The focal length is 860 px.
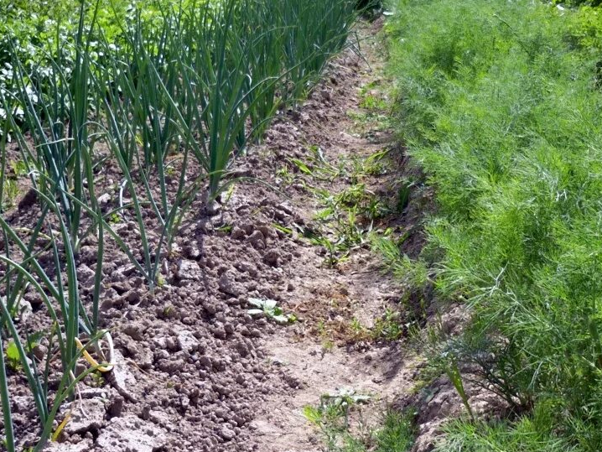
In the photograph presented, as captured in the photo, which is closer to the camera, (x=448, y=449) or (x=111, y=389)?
(x=448, y=449)

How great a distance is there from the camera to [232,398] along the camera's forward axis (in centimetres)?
296

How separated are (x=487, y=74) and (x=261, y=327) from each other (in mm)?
1667

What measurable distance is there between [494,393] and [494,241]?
0.47m

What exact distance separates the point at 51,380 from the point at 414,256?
5.60 feet

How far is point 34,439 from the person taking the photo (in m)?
2.30

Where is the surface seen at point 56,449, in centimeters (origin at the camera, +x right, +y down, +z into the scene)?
(-63, 58, 225)

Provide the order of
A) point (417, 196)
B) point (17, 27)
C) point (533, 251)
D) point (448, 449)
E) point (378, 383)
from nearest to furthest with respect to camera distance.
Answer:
point (448, 449) → point (533, 251) → point (378, 383) → point (417, 196) → point (17, 27)

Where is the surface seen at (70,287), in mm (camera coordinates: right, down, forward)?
(-599, 161, 2285)

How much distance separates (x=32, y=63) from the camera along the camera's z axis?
3915 mm

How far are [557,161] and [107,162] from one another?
2463 mm

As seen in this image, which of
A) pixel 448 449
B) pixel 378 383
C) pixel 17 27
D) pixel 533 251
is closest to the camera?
pixel 448 449

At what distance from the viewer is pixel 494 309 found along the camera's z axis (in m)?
2.17

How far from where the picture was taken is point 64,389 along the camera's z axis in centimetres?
220

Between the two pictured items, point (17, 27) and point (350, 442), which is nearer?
point (350, 442)

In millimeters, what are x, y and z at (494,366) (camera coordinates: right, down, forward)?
(508, 368, 2204)

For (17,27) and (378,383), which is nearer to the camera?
(378,383)

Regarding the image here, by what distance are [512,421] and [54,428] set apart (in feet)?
4.03

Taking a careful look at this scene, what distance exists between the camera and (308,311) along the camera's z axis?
3.59 m

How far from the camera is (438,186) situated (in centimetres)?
357

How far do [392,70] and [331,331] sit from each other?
9.60 ft

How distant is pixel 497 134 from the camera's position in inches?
123

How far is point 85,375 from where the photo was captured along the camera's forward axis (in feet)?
8.04
